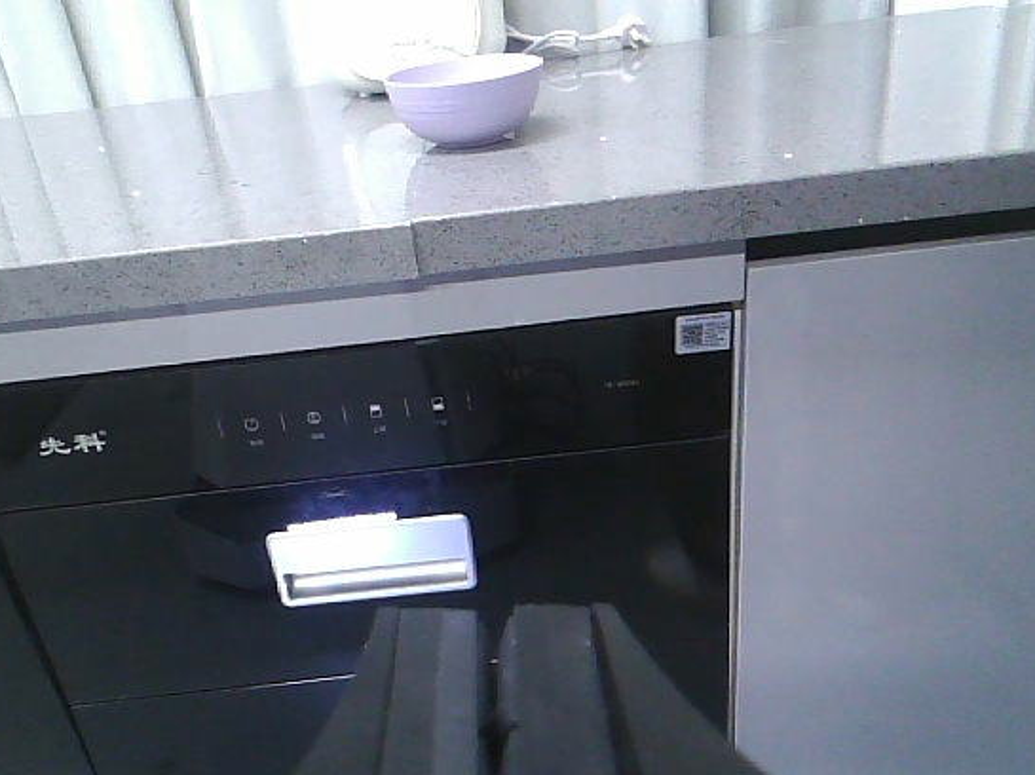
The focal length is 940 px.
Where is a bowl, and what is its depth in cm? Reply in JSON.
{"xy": [466, 99], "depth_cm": 73.7}
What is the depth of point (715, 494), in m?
0.746
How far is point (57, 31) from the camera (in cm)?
116.2
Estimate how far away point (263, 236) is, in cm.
62.7
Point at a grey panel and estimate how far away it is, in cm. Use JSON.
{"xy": [922, 551], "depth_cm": 78.0}
